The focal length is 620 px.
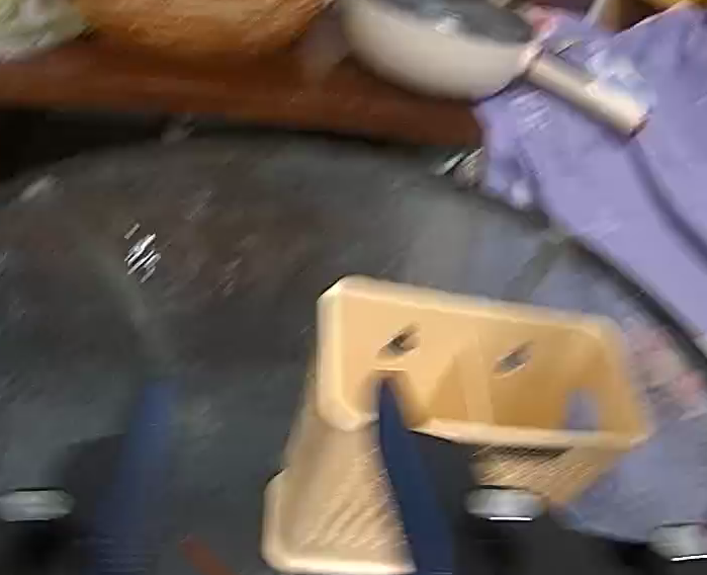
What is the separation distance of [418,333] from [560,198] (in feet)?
2.002

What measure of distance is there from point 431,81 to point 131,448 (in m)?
0.759

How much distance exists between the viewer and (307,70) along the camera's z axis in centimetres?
78.6

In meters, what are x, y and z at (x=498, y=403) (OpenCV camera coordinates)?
(0.075, 0.060, 0.310)

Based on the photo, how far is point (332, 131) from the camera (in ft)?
2.501

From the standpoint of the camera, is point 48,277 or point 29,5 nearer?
point 48,277

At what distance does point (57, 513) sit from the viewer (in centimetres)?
7.5

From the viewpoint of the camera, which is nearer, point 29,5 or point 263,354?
point 263,354

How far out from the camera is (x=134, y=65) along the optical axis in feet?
2.247

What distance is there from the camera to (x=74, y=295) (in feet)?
1.359

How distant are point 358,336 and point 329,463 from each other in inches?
2.53

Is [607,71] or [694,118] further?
[694,118]

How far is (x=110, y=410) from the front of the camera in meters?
0.356

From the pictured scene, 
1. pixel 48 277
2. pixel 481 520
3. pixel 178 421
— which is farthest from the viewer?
pixel 48 277

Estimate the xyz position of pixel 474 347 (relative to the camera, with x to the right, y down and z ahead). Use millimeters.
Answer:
(57, 29, 288)

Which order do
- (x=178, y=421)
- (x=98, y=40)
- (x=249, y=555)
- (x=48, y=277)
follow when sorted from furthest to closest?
(x=98, y=40) > (x=48, y=277) > (x=178, y=421) > (x=249, y=555)

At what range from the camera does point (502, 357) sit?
11.59 inches

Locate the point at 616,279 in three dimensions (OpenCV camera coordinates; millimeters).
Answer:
(279, -3, 615)

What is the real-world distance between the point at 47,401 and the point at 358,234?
31.1 centimetres

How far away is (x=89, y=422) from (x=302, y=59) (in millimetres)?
621

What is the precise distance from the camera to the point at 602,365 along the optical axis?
276mm

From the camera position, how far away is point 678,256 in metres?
0.787

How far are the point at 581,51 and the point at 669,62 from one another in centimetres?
29.3
